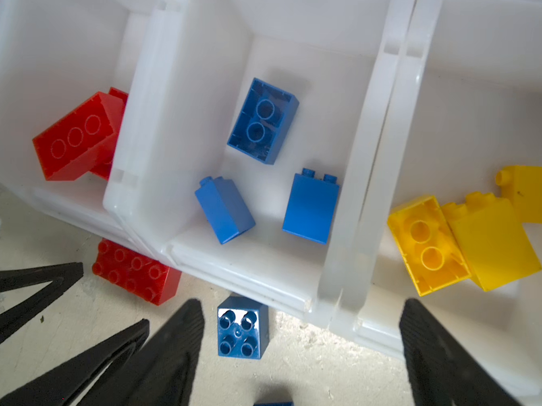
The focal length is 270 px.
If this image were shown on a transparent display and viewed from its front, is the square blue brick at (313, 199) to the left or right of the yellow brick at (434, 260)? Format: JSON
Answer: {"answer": "left"}
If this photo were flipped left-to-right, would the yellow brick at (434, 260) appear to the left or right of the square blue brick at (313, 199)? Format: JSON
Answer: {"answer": "left"}
